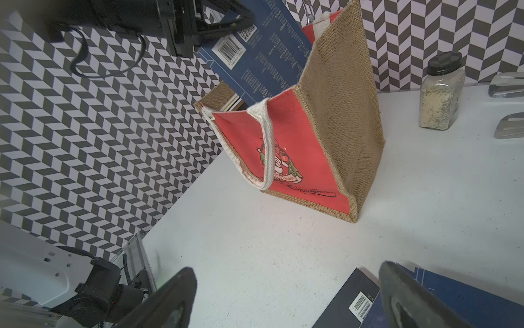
<question>Scanning the camera image from right to left, does the spice jar show up later than the gripper?</question>
<answer>no</answer>
<question>Shove the handle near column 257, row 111 toward the spice jar: does it go left or right in this picture?</question>
<answer>right</answer>
<question>In pixel coordinates with the origin at the top-left and y increasing downward, which has the smaller y value: the book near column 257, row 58 or the handle?</question>
<answer>the book</answer>
